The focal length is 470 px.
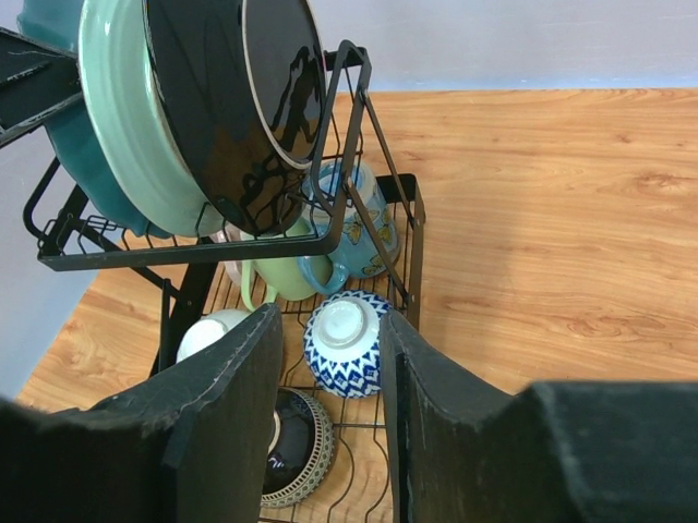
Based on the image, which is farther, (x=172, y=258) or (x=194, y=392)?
(x=172, y=258)

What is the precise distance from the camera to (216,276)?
634mm

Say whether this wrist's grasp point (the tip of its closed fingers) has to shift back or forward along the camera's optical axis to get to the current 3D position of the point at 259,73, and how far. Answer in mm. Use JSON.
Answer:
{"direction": "forward", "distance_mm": 124}

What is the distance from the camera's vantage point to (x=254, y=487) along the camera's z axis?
0.108 m

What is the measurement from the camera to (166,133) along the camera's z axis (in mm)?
293

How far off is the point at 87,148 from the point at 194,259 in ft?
0.339

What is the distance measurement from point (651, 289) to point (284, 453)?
0.385 meters

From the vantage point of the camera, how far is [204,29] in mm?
233

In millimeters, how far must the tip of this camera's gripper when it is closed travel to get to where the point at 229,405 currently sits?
66

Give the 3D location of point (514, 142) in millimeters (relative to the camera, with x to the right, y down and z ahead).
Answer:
(216, -156, 610)

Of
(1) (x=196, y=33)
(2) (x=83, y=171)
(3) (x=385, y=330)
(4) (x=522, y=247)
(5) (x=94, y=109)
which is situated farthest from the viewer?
(4) (x=522, y=247)

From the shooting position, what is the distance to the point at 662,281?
1.505 feet

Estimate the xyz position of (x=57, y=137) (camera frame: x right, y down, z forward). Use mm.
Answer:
(-175, -74, 277)

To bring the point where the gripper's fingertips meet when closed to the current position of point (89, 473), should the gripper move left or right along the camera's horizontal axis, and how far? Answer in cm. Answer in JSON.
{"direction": "left", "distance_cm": 2.0}

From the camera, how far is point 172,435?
0.060 metres

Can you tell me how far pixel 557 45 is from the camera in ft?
1.946

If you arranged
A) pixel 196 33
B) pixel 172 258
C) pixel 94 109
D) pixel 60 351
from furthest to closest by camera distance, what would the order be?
pixel 60 351 → pixel 172 258 → pixel 94 109 → pixel 196 33

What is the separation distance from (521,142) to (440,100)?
15.3 centimetres

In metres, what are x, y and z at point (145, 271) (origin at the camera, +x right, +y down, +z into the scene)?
(-0.227, 0.011, 0.520)

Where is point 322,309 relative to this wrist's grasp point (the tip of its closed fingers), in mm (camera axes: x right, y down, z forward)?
(-21, 32, 325)

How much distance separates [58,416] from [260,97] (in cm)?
25.6

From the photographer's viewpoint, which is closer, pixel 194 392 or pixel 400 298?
pixel 194 392

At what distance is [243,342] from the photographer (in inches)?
4.26

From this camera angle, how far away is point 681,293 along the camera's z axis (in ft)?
1.464

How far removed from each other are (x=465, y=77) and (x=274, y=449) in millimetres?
566

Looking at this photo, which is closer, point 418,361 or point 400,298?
point 418,361

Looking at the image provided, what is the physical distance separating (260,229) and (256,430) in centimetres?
20.9
